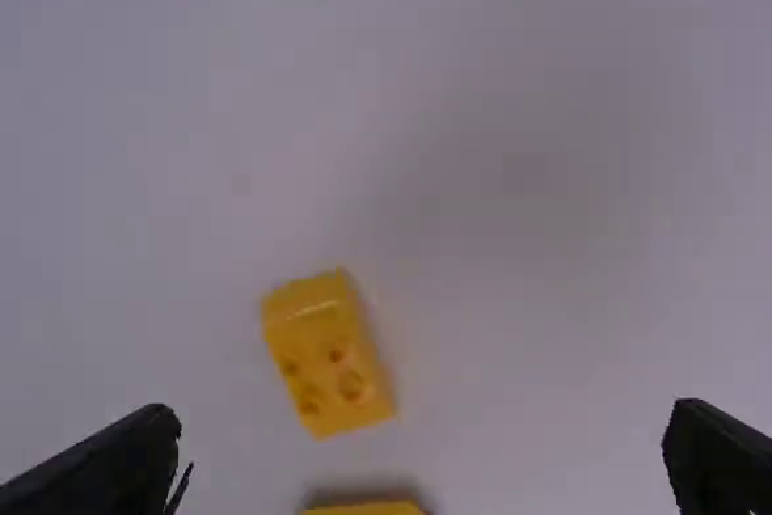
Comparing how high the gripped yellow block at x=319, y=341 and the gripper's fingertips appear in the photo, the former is higher.
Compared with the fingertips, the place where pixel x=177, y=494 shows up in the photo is lower.
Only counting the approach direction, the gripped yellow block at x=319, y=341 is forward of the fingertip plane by 7.0 cm.
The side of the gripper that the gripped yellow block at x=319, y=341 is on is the left.
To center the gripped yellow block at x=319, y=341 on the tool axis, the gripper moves 3.5 cm to the left and 3.2 cm down.
